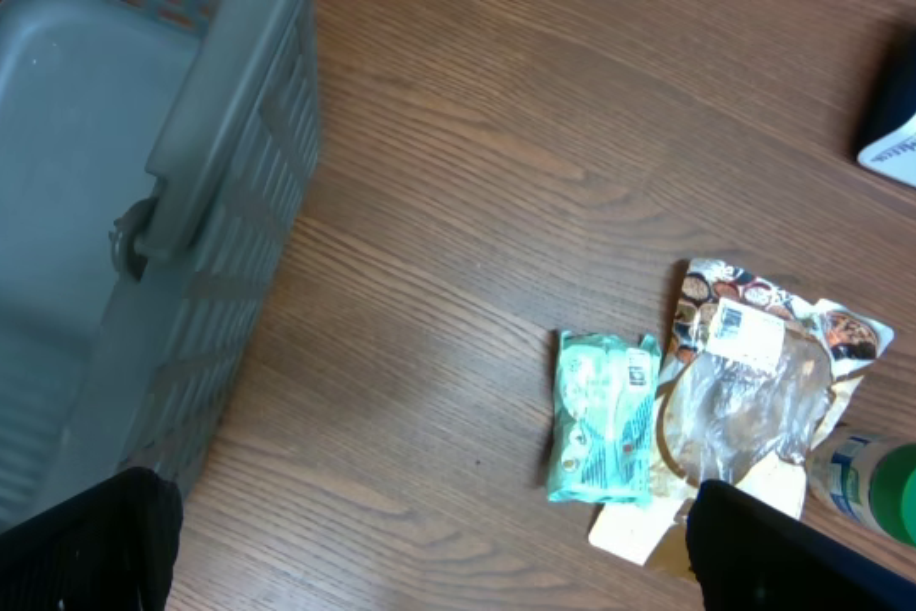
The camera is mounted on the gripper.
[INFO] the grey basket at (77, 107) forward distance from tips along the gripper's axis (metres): 0.33
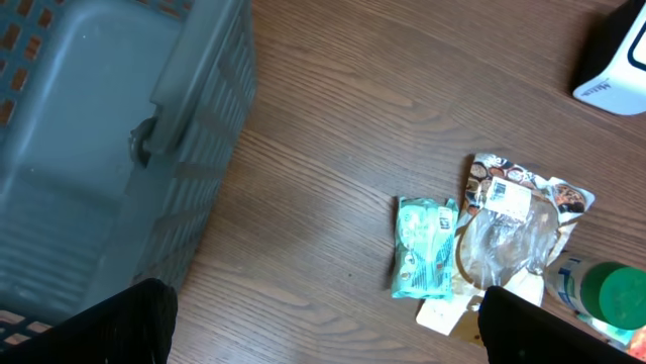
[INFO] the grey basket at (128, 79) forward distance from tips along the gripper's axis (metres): 0.32
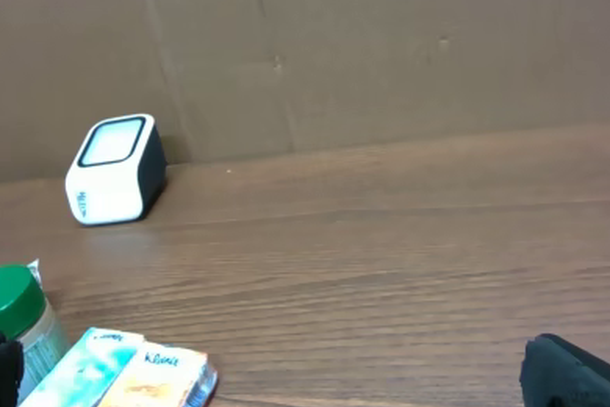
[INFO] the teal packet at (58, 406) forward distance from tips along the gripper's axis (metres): 0.15
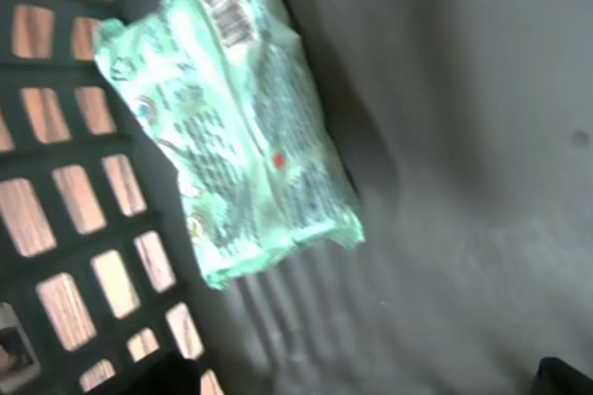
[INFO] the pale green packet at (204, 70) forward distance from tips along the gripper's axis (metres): 0.11
